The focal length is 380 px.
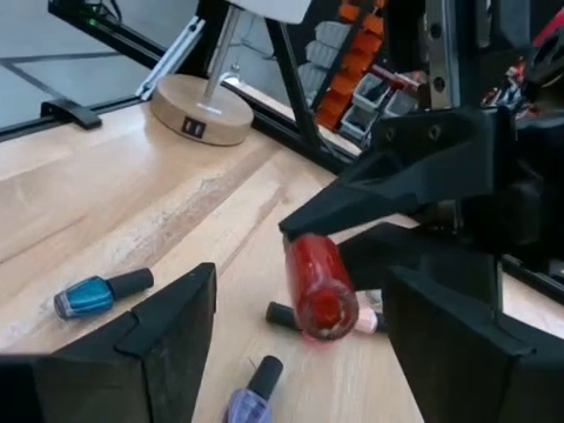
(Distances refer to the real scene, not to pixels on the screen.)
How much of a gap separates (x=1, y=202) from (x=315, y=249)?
0.267m

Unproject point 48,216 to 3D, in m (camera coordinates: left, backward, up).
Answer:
(0.180, -0.281, -0.004)

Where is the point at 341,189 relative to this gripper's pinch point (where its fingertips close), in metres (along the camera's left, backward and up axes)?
(-0.019, -0.038, 0.028)

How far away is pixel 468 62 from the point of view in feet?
0.509

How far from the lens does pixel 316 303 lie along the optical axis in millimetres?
105

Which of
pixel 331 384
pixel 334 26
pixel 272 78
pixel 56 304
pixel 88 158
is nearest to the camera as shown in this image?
pixel 56 304

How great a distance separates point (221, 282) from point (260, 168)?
0.734ft

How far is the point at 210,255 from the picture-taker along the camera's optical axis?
1.080ft

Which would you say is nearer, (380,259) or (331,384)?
(380,259)

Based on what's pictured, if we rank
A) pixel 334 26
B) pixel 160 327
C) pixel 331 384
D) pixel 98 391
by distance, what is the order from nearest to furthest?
pixel 98 391 → pixel 160 327 → pixel 331 384 → pixel 334 26

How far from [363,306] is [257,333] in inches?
4.94

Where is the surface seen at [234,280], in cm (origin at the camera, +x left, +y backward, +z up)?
(4.1, -31.8, -5.8)

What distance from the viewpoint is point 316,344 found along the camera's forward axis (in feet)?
0.993

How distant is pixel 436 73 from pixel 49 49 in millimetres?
2973

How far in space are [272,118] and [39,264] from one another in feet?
1.458

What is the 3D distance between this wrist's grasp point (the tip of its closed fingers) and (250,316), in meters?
0.198

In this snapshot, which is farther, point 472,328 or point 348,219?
point 348,219

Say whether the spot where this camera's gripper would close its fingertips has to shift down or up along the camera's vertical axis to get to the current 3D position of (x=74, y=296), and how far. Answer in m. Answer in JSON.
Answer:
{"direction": "down", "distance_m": 0.033}

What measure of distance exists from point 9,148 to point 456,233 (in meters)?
0.357

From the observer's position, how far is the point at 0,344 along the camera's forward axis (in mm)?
198

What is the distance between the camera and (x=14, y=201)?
0.912 ft

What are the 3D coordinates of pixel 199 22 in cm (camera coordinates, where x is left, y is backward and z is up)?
(12.0, -54.2, 27.3)

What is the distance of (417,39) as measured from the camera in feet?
0.581

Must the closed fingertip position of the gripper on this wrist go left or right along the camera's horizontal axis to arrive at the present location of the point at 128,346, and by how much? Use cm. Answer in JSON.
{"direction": "left", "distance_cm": 2.8}

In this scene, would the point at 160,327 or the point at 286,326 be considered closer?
the point at 160,327

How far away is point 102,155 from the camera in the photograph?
37.3cm

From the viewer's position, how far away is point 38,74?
6.813ft
